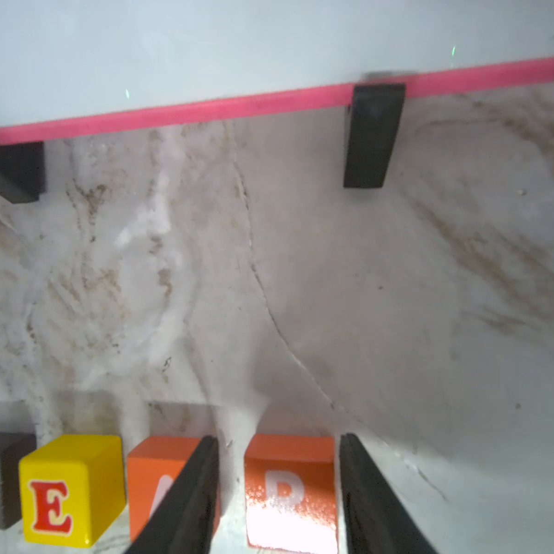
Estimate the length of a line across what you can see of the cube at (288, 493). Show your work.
True span ≈ 2.8 cm
Endpoints: (245, 494), (335, 493)
Span in pixels = √((335 − 245)² + (494 − 493)²) = 90 px
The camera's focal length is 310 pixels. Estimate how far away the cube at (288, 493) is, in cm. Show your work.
Distance = focal length × true span / span in pixels = 310 × 2.8 / 90 = 9.6 cm
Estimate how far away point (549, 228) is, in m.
0.098
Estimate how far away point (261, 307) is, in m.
0.117
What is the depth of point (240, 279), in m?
0.118
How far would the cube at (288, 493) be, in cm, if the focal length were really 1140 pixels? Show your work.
Distance = focal length × true span / span in pixels = 1140 × 2.8 / 90 = 35.5 cm
